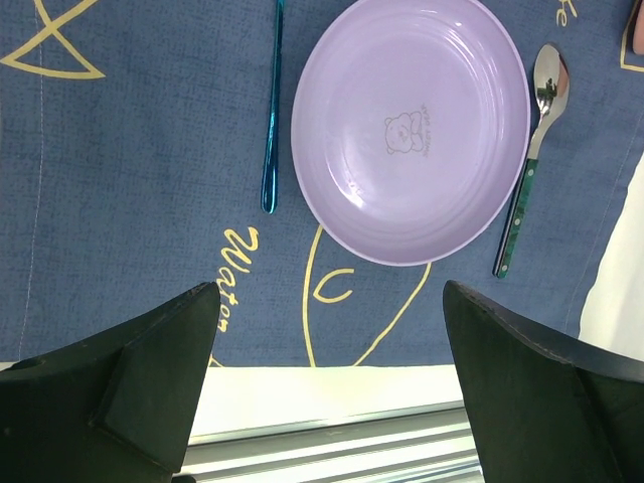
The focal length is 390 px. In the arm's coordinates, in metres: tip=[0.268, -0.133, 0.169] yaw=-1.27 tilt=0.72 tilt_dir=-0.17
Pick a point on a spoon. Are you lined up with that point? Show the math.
Spoon: at (550, 70)
Where the gripper would land if lowered straight down: (256, 221)
Gap right in the image ≈ 0.258 m
Gap up in the image ≈ 0.115 m
Image right, in the arm's axes = (cos(yaw), sin(yaw)) = (cos(-1.27), sin(-1.27)) = (0.296, -0.955)
Image up, in the arm's axes = (-sin(yaw), cos(yaw)) = (0.955, 0.296)
Move = gap right · image right + gap up · image up = 0.258 · (0.296, -0.955) + 0.115 · (0.955, 0.296) = (0.186, -0.212) m
Target = tip + move = (0.268, -0.133) + (0.186, -0.212) = (0.454, -0.345) m
Distance to move = √(0.186² + (-0.212)²) = 0.282 m
Lined up (within 0.02 m)? 0.282 ≥ 0.02, so no
